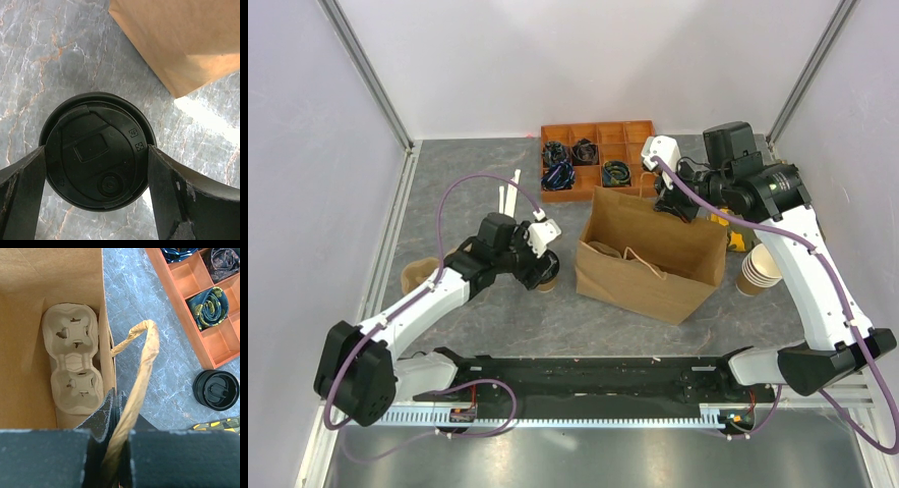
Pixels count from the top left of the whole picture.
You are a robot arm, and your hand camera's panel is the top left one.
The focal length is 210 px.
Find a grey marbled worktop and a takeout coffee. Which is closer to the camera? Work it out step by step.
Grey marbled worktop: at (6, 76), depth: about 25.5 cm
Takeout coffee: at (95, 173), depth: about 14.1 cm
Comparison: 14.1 < 25.5
Closer: takeout coffee
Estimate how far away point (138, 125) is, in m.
0.142
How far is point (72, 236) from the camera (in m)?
0.253
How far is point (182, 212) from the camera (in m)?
0.082
